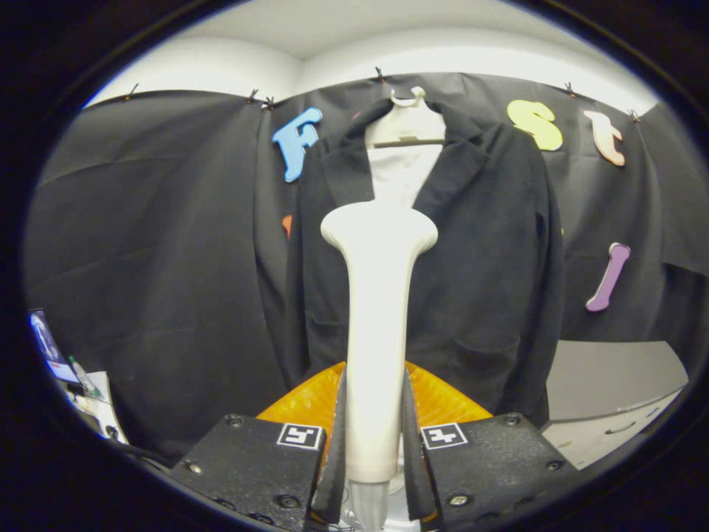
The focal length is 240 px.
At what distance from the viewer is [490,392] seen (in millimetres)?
250

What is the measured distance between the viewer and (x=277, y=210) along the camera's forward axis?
0.96 meters

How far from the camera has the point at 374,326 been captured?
126 mm

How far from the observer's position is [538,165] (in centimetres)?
23.6

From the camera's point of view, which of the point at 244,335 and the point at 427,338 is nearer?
the point at 427,338

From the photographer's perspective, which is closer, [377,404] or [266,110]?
[377,404]

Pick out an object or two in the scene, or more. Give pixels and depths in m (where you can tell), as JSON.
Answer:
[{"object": "black jacket", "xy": [482, 244], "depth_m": 0.268}, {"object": "white hanger", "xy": [407, 125]}, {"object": "white garment steamer", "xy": [377, 310], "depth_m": 0.130}, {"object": "white shirt", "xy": [401, 174], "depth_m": 0.322}, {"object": "grey cabinet", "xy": [608, 391]}]

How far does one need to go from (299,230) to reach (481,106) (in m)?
0.79

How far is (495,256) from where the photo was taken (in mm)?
262

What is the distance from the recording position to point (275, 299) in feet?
3.22

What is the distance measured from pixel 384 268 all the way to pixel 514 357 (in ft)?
0.86

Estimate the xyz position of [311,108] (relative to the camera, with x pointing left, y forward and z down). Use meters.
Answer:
(0.225, 0.852, -0.831)

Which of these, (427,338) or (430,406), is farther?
(427,338)

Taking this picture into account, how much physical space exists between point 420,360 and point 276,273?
2.532 feet

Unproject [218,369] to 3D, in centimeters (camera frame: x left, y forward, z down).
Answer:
(60.8, 81.2, 50.3)

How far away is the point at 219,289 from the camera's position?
2.772ft

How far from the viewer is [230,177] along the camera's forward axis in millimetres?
849

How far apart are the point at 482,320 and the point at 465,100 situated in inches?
33.56
